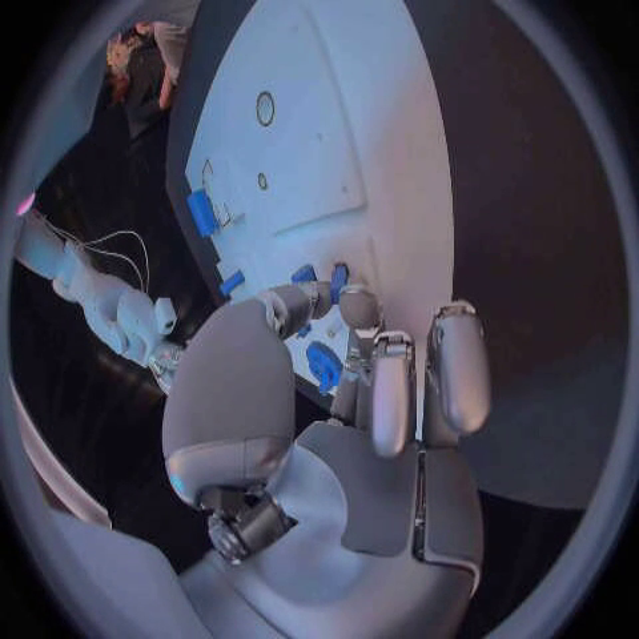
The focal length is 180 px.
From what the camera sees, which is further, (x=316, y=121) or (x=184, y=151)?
(x=184, y=151)

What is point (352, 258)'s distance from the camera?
126 millimetres

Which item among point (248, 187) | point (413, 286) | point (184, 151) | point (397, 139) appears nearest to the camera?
point (397, 139)

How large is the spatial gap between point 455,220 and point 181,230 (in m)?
0.692

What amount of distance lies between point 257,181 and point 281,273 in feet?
0.271

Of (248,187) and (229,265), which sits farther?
(229,265)

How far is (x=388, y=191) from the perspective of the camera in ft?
0.299

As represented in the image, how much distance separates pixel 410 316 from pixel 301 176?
0.113 metres

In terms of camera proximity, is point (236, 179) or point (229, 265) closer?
point (236, 179)

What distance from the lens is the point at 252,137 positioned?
117mm

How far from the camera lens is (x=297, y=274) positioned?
5.88 inches

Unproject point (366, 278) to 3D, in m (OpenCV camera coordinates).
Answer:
(0.032, -0.024, 0.127)

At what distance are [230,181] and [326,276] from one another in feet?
0.458

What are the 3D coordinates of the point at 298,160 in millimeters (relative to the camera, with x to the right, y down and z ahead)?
(-16, -88, 106)

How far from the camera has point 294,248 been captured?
0.533 ft

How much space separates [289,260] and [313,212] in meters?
0.061

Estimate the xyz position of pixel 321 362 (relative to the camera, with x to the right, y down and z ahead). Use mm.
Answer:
(-1, 44, 226)

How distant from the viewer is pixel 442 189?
0.073 m

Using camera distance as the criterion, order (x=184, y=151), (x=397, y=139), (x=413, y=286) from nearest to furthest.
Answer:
(x=397, y=139), (x=413, y=286), (x=184, y=151)

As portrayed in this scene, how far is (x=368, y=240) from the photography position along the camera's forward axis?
11.3 cm

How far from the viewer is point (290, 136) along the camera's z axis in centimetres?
9.9

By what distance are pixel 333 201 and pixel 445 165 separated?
0.070 meters

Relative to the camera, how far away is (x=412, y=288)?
11.3cm
